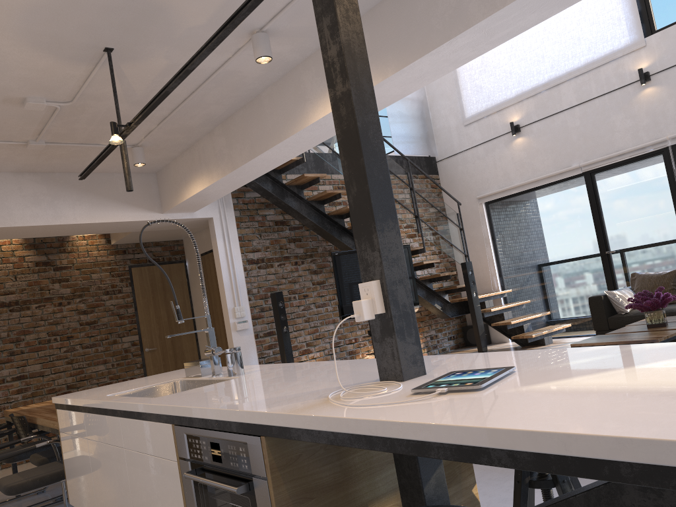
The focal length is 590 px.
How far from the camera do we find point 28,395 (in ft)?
22.1

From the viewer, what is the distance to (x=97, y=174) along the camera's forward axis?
5865mm

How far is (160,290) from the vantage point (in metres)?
7.87

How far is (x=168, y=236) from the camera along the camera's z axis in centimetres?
773

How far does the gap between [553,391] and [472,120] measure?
782cm

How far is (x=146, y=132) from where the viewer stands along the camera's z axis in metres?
4.96

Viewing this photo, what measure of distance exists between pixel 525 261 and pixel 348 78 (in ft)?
22.7

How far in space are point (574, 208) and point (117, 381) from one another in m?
6.19

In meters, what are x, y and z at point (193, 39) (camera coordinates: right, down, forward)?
(-0.87, -1.34, 3.51)

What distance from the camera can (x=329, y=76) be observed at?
5.82 feet

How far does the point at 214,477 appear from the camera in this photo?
1851 millimetres

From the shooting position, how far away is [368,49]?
11.7 ft

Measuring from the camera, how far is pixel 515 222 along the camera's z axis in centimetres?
818

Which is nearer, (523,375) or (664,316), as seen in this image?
(523,375)

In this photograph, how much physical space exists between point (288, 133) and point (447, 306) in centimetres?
445

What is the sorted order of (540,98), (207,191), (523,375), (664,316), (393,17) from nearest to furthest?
(523,375)
(393,17)
(664,316)
(207,191)
(540,98)

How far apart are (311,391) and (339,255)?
15.1 feet

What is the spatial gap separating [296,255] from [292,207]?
31.3 inches

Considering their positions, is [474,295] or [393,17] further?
[474,295]

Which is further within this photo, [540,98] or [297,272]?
[540,98]

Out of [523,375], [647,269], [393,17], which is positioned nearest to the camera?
[523,375]

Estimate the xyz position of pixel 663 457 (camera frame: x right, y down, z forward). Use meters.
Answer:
(0.42, 0.25, 0.76)

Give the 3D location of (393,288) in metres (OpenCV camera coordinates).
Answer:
(0.16, 0.08, 1.68)
